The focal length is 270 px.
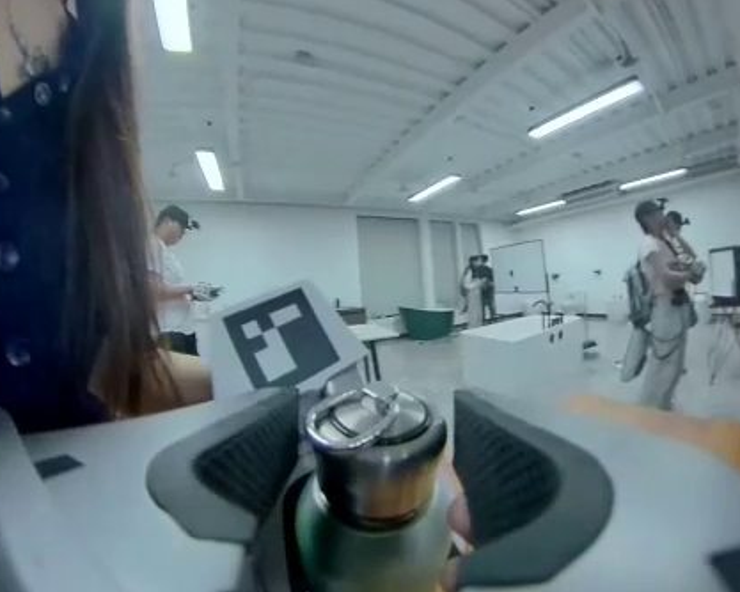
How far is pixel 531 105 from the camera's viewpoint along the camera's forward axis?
2129 millimetres

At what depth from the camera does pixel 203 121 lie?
83.91 inches

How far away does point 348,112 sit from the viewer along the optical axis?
2.320 metres

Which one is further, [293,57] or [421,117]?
[421,117]

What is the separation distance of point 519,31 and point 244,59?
209.8 cm

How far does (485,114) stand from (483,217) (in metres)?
2.776

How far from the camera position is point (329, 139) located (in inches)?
110.52

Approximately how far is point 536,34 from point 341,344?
241.1cm

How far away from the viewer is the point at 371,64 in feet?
5.473

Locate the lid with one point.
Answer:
[368,440]

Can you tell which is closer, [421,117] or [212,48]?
[212,48]

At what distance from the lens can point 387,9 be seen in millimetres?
1143

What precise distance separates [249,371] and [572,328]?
3.629m

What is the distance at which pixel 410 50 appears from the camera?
4.988 ft

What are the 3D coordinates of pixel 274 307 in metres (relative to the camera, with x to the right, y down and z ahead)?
(-0.058, 0.008, 0.158)

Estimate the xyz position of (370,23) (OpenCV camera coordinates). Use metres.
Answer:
(-0.005, -1.813, 1.261)

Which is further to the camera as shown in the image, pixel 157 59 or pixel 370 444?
pixel 157 59

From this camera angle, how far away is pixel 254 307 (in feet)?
0.507
